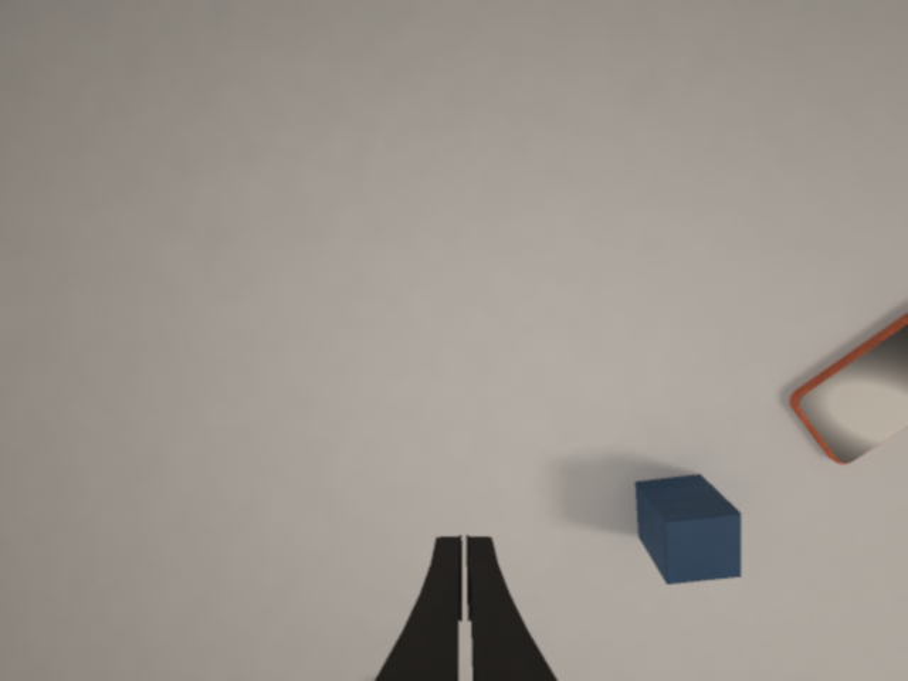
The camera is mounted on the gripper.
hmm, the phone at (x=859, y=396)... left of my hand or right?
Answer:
Relative to the end effector, the phone at (x=859, y=396) falls on the right.
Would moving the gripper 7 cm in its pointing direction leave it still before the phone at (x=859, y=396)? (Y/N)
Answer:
Y
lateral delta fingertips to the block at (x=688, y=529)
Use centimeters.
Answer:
Measured left/right from the fingertips, the block at (x=688, y=529) sits 14.9 cm to the right.
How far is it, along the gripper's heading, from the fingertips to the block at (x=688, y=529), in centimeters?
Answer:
The gripper's remaining advance to be level with the block at (x=688, y=529) is 13.8 cm.
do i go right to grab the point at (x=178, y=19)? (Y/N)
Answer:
N
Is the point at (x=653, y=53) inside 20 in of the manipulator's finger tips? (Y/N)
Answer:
Y
